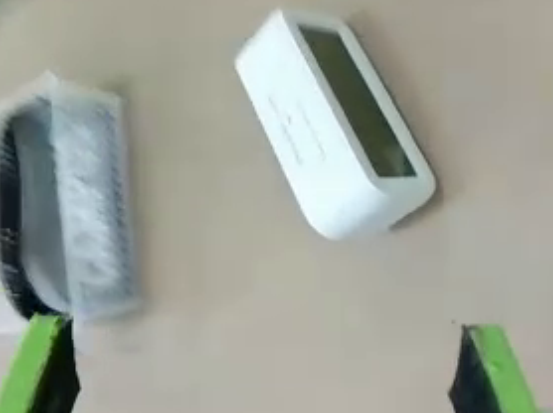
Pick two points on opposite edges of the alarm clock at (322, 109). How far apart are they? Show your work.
Actual span ≈ 14.3 cm
Edges: (271, 17), (387, 227)
Span in pixels = √((387 - 271)² + (227 - 17)²) = 240 px
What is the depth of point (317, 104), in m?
0.41
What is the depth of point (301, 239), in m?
0.52
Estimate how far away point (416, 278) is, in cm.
43.5
